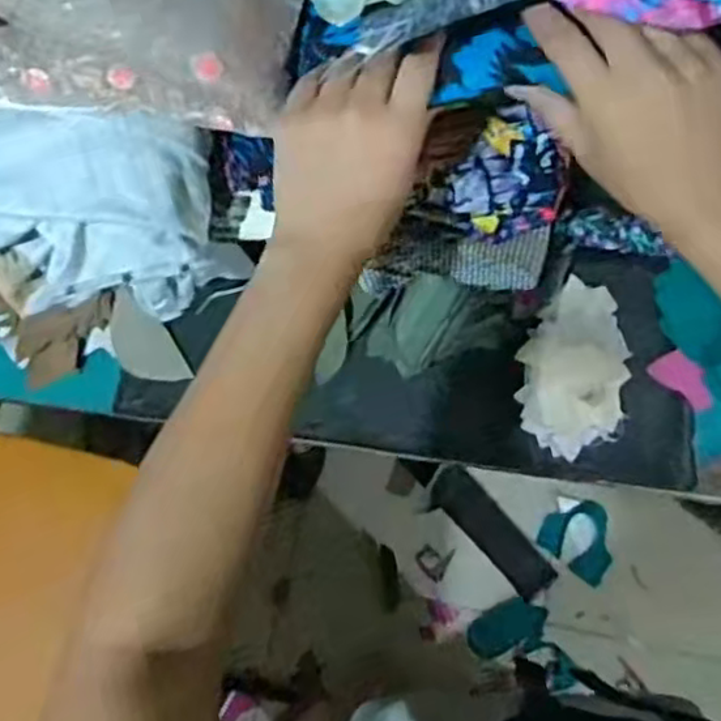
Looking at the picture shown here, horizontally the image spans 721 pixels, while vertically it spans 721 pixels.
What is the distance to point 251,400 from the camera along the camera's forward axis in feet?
1.239

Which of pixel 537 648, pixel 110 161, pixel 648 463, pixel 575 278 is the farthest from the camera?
pixel 537 648

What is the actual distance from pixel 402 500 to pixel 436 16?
1.106 meters

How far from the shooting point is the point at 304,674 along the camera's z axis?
1.364 m

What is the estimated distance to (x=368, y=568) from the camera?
54.81 inches

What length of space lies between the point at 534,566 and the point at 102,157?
1057 millimetres

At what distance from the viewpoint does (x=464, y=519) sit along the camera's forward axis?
4.529 ft

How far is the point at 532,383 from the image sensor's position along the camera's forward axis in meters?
0.778

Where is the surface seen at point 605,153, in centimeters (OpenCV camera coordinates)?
(11.5, -9.7, 38.3)

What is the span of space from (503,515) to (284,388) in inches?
41.42

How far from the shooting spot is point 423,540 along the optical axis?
1.378 m

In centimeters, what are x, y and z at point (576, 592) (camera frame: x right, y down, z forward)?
(34.9, 37.3, 135.3)

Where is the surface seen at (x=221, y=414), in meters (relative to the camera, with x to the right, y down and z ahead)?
(-0.061, 0.023, 0.372)

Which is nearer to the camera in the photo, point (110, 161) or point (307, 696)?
point (110, 161)

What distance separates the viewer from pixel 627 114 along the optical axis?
36.6 centimetres

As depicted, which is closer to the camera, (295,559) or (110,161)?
(110,161)

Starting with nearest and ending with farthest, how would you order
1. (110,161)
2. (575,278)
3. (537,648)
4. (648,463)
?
(110,161), (648,463), (575,278), (537,648)

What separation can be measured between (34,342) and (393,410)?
1.179 ft

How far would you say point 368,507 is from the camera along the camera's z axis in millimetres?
1411

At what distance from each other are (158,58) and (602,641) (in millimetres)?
1166

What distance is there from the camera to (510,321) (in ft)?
2.661

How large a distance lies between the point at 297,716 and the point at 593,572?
1.708 ft

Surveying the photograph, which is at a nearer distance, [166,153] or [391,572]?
[166,153]
